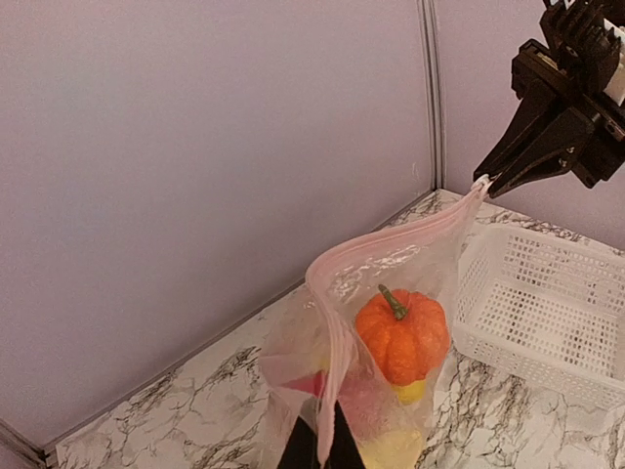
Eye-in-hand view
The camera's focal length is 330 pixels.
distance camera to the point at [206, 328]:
57.3 cm.
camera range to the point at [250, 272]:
60.4 cm.
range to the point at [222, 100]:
46.9 cm.
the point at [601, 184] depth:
54.9 cm.
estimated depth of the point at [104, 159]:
38.4 cm.
